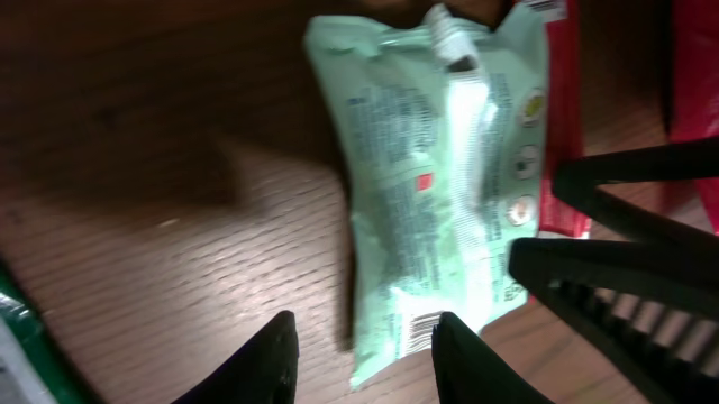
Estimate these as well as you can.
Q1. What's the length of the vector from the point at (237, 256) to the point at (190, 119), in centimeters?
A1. 4.7 centimeters

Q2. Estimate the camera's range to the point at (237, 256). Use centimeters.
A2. 12.5 centimeters

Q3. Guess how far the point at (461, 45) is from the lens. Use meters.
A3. 0.105 meters

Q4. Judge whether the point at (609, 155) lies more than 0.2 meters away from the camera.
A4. nope

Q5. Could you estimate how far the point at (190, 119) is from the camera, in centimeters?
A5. 10.8 centimeters

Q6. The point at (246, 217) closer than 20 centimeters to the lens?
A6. yep

